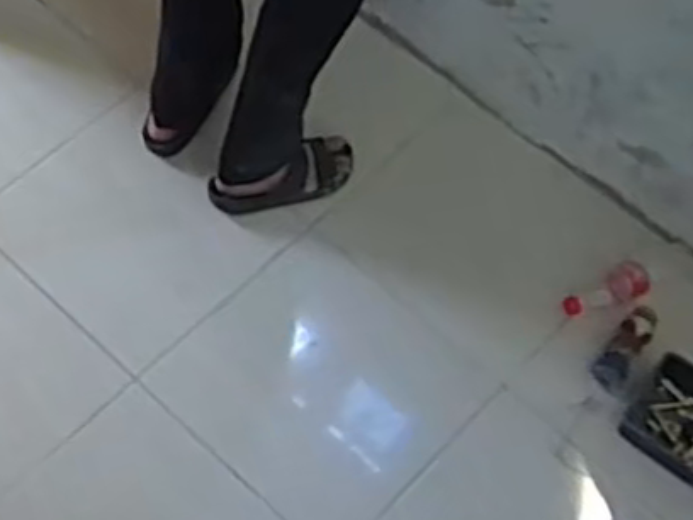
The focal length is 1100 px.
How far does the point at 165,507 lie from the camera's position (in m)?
1.484

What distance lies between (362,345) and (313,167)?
290 mm

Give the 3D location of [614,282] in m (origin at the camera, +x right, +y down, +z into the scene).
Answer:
(0.389, 0.036, 1.700)

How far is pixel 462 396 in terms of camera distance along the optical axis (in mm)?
1604

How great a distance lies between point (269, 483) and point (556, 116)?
73.0 cm

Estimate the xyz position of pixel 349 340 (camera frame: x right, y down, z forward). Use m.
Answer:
(0.002, 0.119, 1.628)

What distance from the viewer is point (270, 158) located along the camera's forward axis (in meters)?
1.634

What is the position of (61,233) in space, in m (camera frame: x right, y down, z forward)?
(-0.432, -0.041, 1.635)

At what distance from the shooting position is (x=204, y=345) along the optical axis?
1535mm

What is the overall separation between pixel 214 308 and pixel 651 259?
713 mm

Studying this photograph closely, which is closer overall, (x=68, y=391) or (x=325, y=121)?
(x=68, y=391)

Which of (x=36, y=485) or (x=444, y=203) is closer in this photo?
(x=36, y=485)

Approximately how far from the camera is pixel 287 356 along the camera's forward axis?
5.146 ft

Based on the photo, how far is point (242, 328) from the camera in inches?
61.23

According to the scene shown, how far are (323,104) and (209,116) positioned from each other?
40.7 cm

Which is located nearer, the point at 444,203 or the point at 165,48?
the point at 165,48

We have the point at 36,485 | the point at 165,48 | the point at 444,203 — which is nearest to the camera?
the point at 36,485

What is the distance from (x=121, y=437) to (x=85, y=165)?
45.0cm

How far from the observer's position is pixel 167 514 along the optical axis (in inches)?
58.44

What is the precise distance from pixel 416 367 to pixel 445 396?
0.059 meters

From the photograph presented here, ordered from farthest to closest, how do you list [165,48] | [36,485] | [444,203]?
[444,203] > [165,48] > [36,485]

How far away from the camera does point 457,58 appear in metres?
1.850

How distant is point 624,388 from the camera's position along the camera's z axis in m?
1.607
